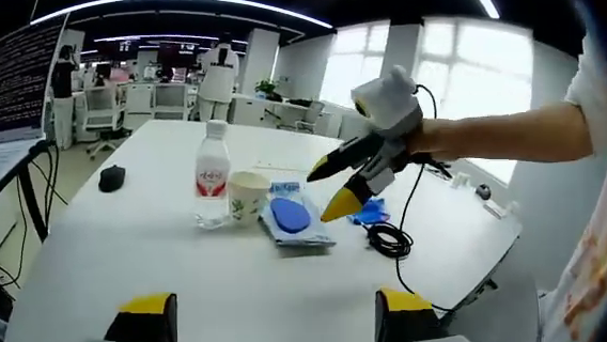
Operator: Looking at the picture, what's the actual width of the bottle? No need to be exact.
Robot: roughly 5 centimetres
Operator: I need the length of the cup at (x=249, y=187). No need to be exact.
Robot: roughly 9 centimetres
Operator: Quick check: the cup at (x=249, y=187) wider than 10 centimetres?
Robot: nope
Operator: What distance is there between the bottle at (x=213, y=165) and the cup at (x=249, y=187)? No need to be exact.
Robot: roughly 7 centimetres
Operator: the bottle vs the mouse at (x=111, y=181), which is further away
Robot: the mouse
